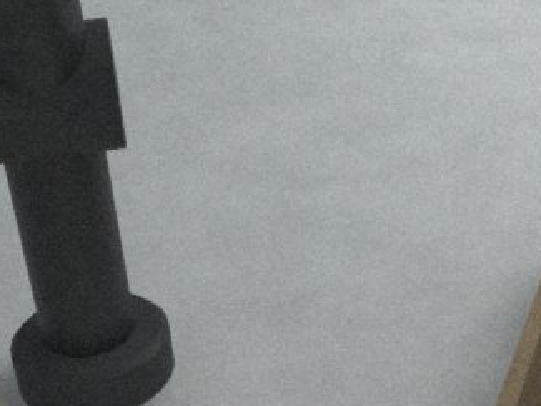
Of the spot at (110, 250) and the spot at (162, 5), the more distant from the viewpoint is the spot at (162, 5).
Of the spot at (132, 403) and the spot at (278, 223), the more distant from the viewpoint is the spot at (278, 223).
The depth of the spot at (125, 361) is 69 cm.
The camera is separated from the spot at (37, 170) by 63 cm.
